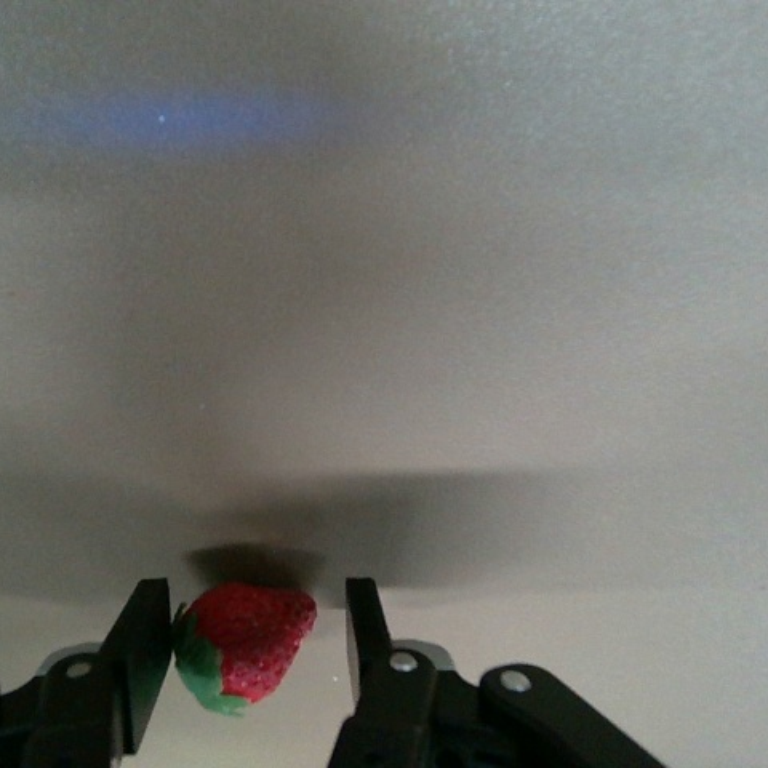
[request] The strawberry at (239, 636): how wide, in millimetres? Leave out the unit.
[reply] 30
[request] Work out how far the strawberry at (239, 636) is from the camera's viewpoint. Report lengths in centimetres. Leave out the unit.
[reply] 14.7
